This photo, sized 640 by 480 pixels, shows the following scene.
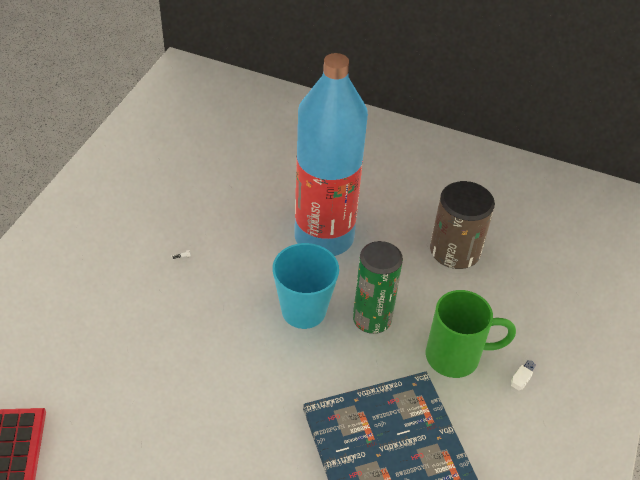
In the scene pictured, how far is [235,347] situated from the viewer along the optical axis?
1126mm

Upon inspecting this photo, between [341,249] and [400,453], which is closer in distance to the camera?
[400,453]

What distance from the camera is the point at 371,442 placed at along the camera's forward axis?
1.03m

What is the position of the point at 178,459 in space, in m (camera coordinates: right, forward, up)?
(-0.167, 1.018, -0.259)

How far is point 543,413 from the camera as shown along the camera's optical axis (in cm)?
108.0

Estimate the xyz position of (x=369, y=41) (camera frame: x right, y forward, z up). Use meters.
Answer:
(0.078, 1.367, 0.314)

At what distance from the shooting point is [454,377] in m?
1.11

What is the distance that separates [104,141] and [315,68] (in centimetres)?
36.8

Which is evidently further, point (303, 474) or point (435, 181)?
point (435, 181)

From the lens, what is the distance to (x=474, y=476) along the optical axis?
100.4 cm

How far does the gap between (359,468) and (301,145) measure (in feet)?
1.33

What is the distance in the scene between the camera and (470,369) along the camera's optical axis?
3.618ft

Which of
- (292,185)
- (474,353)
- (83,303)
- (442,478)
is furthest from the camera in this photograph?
(292,185)

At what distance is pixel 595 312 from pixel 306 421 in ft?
1.43

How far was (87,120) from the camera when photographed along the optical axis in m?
2.69

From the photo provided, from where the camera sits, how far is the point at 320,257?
1135mm

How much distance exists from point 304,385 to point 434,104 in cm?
55.2

